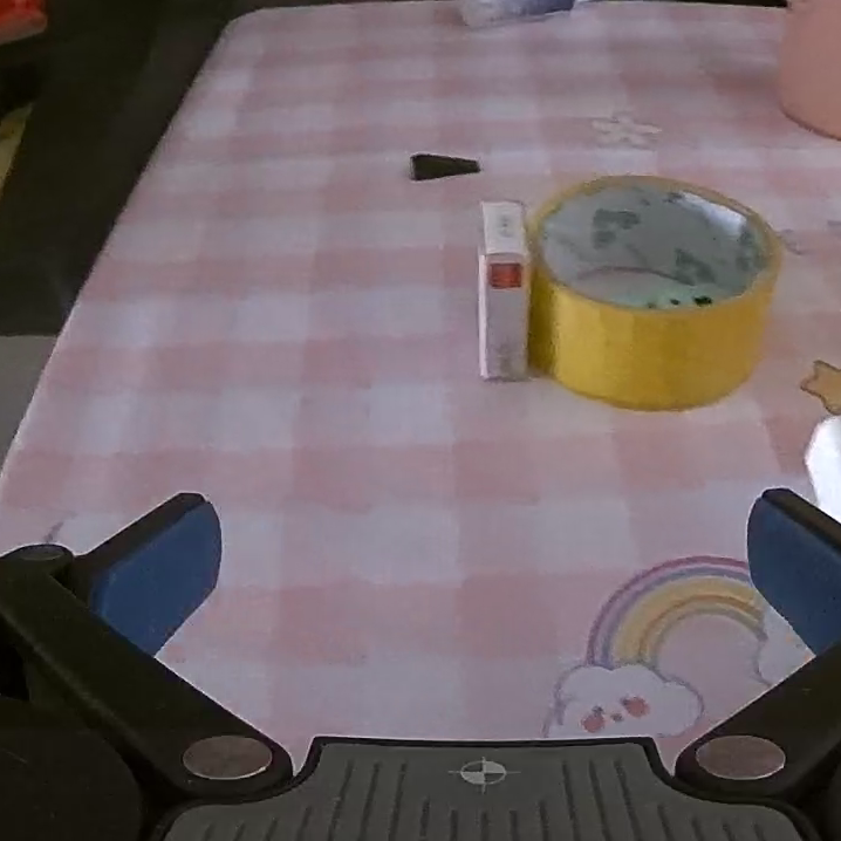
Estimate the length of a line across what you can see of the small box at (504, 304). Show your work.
True span ≈ 6.2 cm
Edge pixels: (504, 202), (504, 381)
Apparent span = 381 - 202 = 179 px
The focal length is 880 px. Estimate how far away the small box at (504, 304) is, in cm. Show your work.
Distance from the camera = focal length · true span / apparent span = 880 · 6.2 / 179 = 30.5 cm
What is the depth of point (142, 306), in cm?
33.5
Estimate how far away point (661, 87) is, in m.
0.477
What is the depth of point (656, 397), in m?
0.291
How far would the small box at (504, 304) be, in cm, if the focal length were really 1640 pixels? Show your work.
Distance from the camera = focal length · true span / apparent span = 1640 · 6.2 / 179 = 56.8 cm
